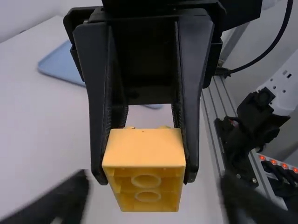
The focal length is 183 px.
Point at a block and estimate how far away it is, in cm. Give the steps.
Position in the image: (146, 148)
Edges: (103, 169), (185, 169)
Size in pixels = 185 - 103 = 82 px
Real size ≈ 3.0 cm
Distance from the camera = focal length × real size / size in pixels = 183 × 3.0 / 82 = 6.7 cm
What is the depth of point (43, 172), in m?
0.318
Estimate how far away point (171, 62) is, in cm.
12.1
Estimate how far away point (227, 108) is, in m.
0.626
